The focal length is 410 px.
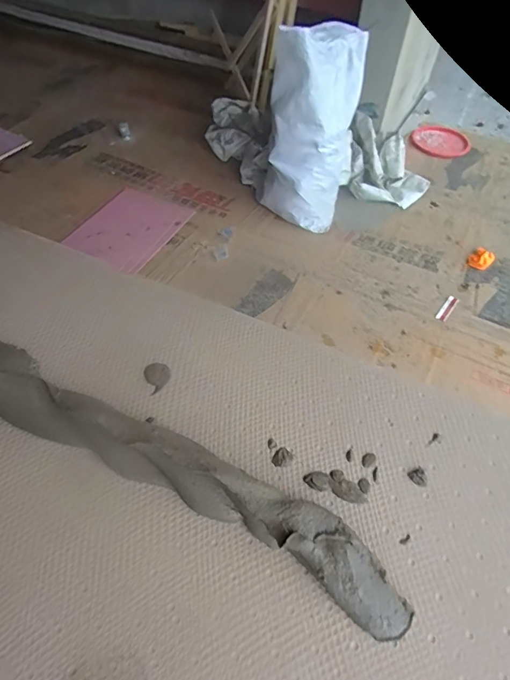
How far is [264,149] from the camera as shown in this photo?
188.8 centimetres

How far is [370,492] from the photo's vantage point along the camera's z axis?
2.371 ft

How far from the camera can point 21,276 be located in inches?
43.66

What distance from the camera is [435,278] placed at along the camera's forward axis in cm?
166.8

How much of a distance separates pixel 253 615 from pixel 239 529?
12.2cm

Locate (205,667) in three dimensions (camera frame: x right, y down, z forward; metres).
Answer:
(-0.070, 0.462, 0.575)

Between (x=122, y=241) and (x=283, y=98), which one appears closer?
(x=283, y=98)

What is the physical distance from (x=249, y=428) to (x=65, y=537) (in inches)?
14.31

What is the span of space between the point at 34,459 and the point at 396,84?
225.5cm

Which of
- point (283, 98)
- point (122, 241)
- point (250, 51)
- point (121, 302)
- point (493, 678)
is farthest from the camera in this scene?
point (250, 51)

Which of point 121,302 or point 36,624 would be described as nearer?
point 36,624

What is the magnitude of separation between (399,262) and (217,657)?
1534 mm

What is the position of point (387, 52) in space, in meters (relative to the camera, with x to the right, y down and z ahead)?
(0.601, -1.299, 1.843)

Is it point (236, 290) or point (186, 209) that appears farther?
point (186, 209)

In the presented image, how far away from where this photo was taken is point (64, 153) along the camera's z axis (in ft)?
7.493

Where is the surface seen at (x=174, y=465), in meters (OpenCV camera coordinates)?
(-0.134, 0.210, 0.681)

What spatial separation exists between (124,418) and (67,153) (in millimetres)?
2118

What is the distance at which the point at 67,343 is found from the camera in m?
0.940

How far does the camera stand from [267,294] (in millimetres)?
1561

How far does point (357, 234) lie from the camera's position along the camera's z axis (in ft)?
5.970

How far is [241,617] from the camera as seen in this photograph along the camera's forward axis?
61.0cm

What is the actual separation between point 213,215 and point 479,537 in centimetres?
161.5

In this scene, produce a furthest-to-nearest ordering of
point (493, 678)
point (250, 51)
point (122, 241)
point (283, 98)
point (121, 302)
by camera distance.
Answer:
point (250, 51)
point (122, 241)
point (283, 98)
point (121, 302)
point (493, 678)
